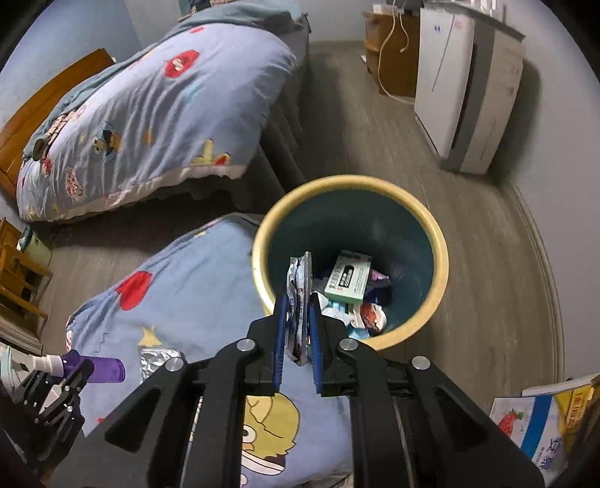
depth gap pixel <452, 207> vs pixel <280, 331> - 0.517 m
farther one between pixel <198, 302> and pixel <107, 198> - pixel <107, 198>
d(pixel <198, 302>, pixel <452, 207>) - 0.729 m
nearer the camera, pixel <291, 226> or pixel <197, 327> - pixel <197, 327>
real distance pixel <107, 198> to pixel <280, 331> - 0.775 m
